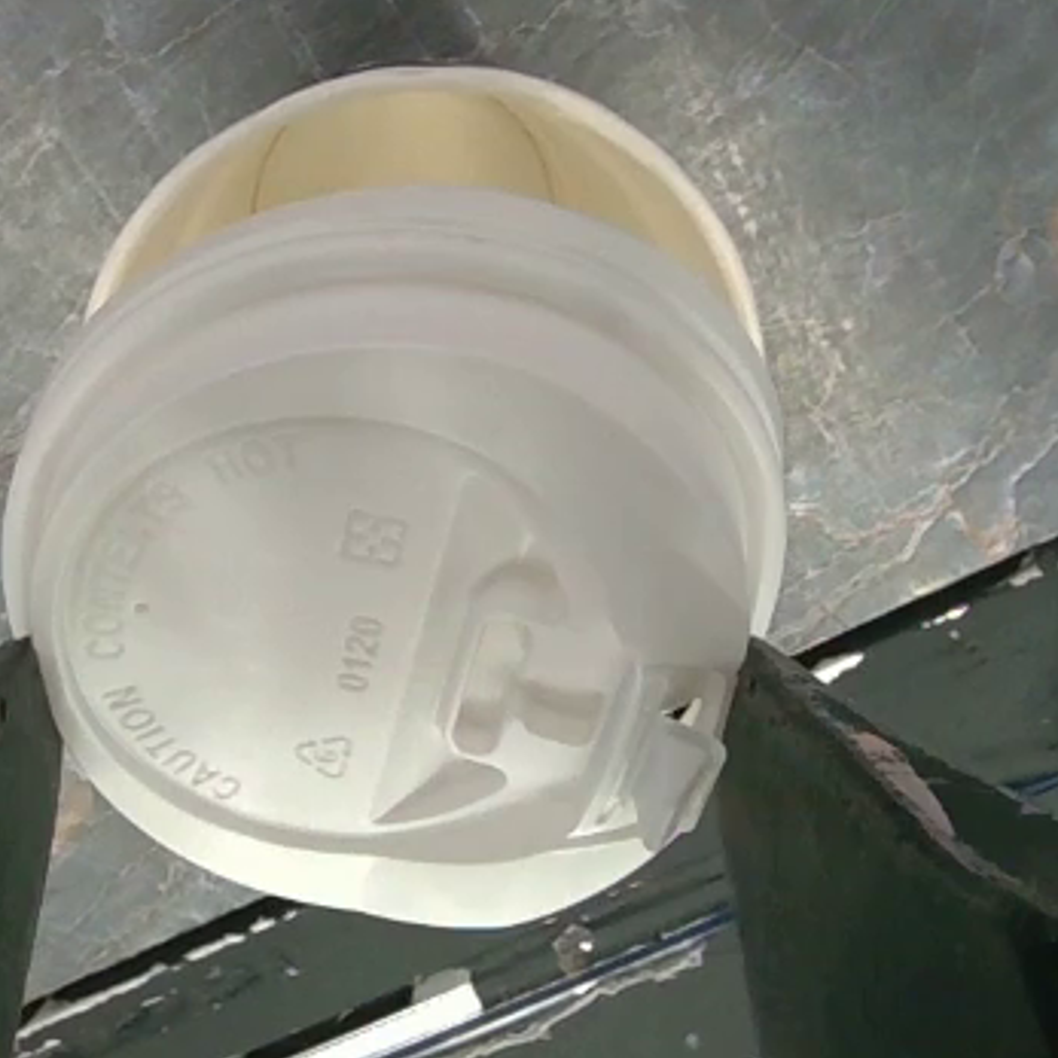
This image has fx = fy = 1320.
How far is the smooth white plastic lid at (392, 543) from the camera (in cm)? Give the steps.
Actual size ≈ 7.6 cm
Opposite edges: (25, 452), (749, 633)
Apparent size = √((749 - 25)² + (633 - 452)²) = 746 px
Depth = focal length × actual size / apparent size = 1320 × 7.6 / 746 = 13.4 cm
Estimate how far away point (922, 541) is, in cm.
30.8
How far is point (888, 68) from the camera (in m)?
0.260
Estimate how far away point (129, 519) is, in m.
0.131
